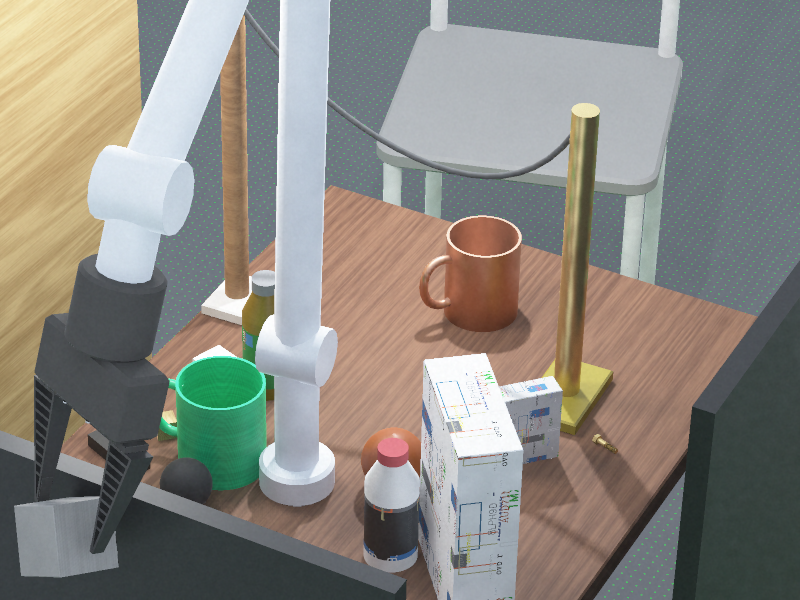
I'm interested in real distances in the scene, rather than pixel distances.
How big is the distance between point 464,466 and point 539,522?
290 mm

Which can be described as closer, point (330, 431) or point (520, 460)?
point (520, 460)

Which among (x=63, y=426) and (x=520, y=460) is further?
(x=520, y=460)

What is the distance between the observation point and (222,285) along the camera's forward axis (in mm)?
3033

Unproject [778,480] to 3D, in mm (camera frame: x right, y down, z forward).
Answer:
(337, 161, 2405)

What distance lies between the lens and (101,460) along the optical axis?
2797mm

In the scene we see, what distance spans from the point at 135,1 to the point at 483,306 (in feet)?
2.008

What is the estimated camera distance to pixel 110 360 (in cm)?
212.6

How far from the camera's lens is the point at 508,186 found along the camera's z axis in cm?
493.5

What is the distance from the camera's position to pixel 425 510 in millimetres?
2648

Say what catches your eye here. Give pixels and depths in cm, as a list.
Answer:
- box [468, 481]: 247.3 cm
- mug [221, 418]: 270.8 cm

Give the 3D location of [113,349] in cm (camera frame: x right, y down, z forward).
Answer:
(-22.5, 3.9, 212.2)

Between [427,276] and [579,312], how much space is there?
216 mm

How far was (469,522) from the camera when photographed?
2502 millimetres

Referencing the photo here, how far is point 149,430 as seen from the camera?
2143 millimetres

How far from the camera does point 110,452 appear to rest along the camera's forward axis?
215.1 centimetres

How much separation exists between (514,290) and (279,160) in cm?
51.6
